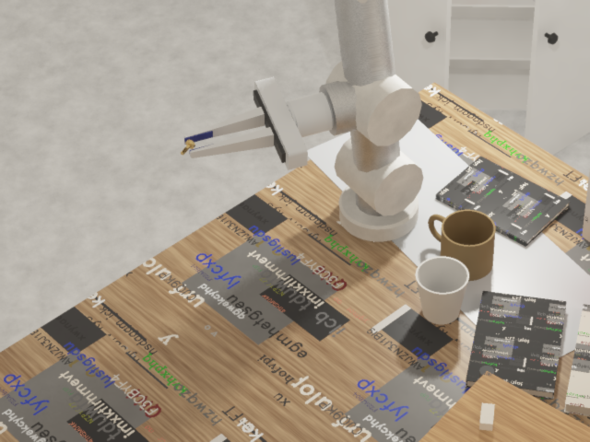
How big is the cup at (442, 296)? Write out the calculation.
Actual span ≈ 10.3 cm
Endpoints: (442, 256), (442, 323)
Span in pixels = 323 - 256 = 67 px
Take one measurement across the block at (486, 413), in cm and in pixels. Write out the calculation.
Actual span ≈ 3.6 cm
Endpoints: (485, 429), (488, 403)
Span in pixels = √((488 - 485)² + (429 - 403)²) = 26 px
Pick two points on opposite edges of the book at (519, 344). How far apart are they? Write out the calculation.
Actual span ≈ 12.8 cm
Endpoints: (474, 338), (559, 350)
Span in pixels = √((559 - 474)² + (350 - 338)²) = 86 px
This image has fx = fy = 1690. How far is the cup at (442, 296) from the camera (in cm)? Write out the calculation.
Depth = focal length · actual span / span in pixels = 1690 · 10.3 / 67 = 259.8 cm
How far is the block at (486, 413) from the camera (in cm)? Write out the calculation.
Depth = focal length · actual span / span in pixels = 1690 · 3.6 / 26 = 234.0 cm
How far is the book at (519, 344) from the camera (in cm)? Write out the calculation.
Depth = focal length · actual span / span in pixels = 1690 · 12.8 / 86 = 251.5 cm
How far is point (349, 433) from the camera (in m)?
2.44
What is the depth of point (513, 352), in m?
2.53
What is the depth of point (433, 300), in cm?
254.9
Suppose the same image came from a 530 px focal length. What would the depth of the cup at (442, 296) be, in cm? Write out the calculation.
Depth = focal length · actual span / span in pixels = 530 · 10.3 / 67 = 81.5 cm
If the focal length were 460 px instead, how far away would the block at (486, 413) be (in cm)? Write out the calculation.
Depth = focal length · actual span / span in pixels = 460 · 3.6 / 26 = 63.7 cm
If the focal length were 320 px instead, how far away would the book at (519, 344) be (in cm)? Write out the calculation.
Depth = focal length · actual span / span in pixels = 320 · 12.8 / 86 = 47.6 cm
